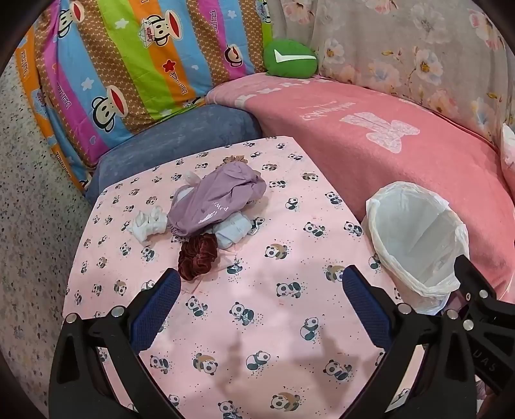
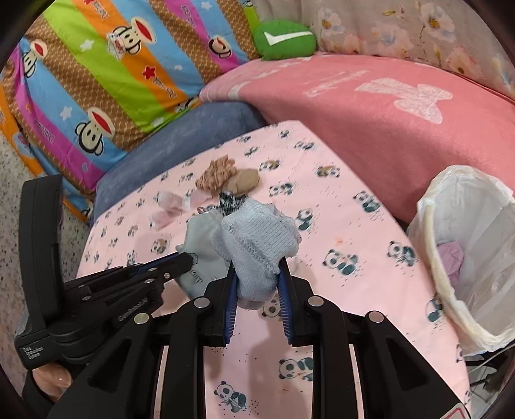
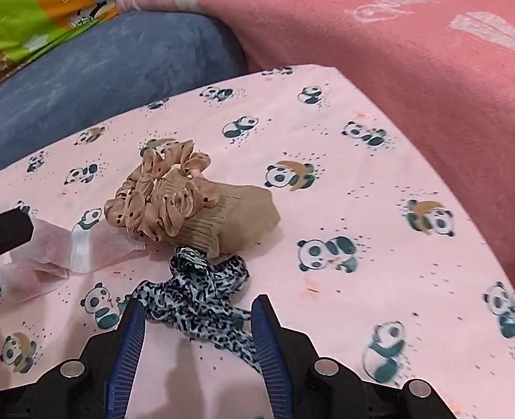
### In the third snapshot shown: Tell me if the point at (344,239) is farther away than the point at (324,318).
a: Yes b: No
a

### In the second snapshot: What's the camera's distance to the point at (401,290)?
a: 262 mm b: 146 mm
b

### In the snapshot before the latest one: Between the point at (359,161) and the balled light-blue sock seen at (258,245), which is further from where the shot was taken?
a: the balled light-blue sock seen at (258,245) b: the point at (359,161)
b

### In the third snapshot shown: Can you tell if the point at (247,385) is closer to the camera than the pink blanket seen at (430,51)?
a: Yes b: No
a

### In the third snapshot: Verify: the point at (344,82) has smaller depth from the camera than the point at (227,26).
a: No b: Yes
b

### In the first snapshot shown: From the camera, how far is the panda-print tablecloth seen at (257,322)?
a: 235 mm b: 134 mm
a

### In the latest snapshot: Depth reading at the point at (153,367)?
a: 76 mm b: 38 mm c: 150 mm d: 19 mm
c

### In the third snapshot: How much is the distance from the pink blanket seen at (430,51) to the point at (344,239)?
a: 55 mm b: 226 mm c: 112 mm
b

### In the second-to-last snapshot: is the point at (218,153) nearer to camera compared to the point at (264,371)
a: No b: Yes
a

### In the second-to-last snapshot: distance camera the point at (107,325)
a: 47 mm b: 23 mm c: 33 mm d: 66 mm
d

